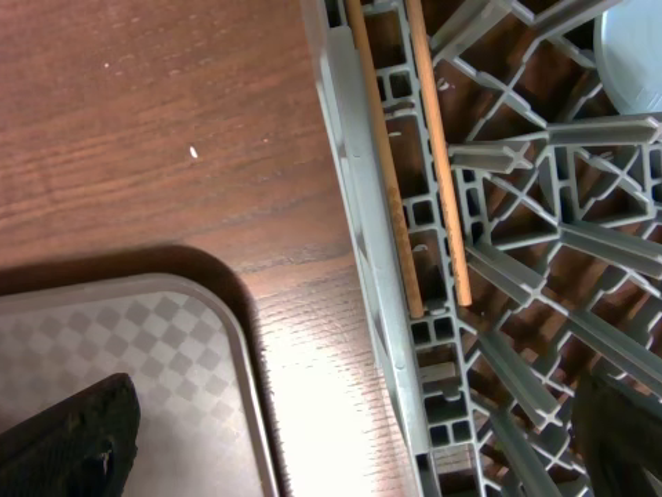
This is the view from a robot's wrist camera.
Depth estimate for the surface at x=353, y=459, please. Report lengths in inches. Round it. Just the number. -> 11
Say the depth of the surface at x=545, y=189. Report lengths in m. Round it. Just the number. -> 0.24
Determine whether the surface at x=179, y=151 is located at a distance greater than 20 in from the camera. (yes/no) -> no
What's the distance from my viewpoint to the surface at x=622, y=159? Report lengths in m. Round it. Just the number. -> 0.23
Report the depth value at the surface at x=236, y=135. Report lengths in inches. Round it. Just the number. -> 10
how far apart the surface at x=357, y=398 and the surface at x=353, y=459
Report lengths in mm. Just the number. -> 44
